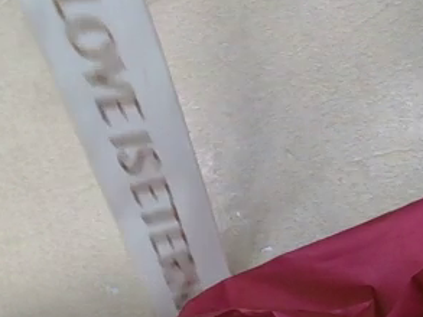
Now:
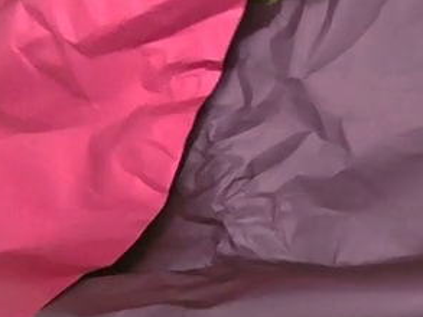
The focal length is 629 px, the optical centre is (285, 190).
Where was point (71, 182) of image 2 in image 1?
out of view
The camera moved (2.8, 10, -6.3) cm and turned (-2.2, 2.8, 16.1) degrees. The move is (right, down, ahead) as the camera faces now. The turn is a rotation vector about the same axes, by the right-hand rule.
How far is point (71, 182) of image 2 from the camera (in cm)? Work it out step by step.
Match in image 1: out of view, so can't triangulate
Estimated depth ≈ 26.8 cm
